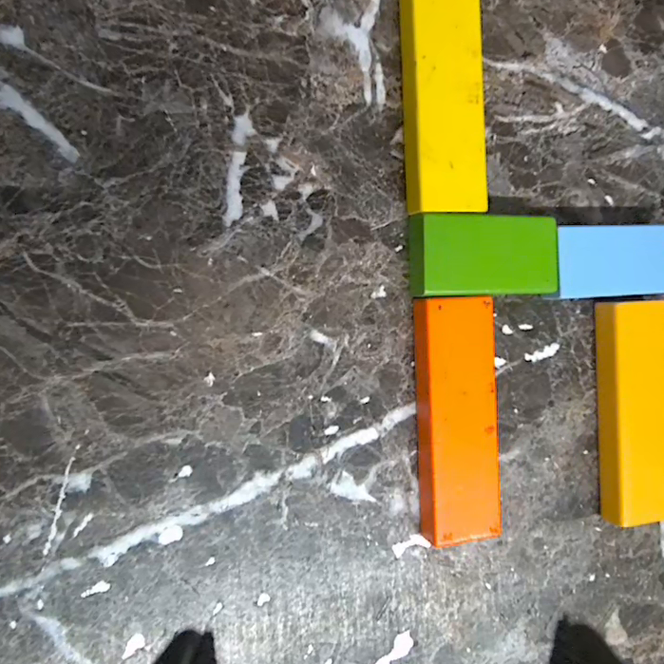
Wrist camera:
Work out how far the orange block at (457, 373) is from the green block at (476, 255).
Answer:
roughly 1.7 in
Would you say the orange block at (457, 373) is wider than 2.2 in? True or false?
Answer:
false
